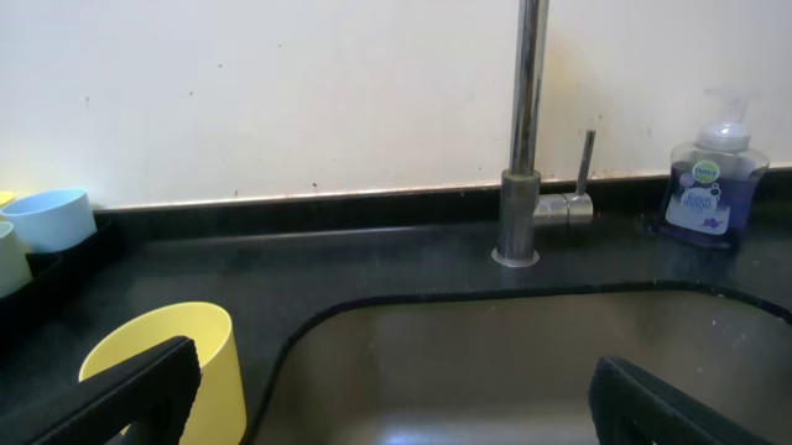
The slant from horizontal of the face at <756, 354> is 22 degrees.
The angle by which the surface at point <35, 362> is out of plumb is 90 degrees.
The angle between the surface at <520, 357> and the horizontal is 24 degrees.
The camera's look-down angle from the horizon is 27 degrees.
